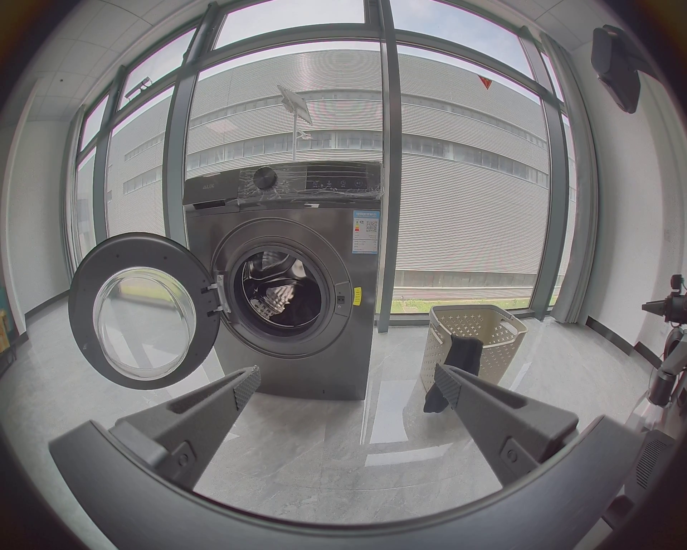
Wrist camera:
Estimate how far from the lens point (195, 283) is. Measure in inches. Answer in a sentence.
Relative to the camera, point (195, 283) sits at a depth of 17.6in.
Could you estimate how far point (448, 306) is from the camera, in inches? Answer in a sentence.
The depth at point (448, 306) is 29.1in.
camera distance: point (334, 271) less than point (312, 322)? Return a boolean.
true
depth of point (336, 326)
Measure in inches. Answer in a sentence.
In this image, the depth of point (336, 326) is roughly 21.9in.
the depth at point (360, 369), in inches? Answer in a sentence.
Along the camera's viewing axis, point (360, 369) is 23.8in out.
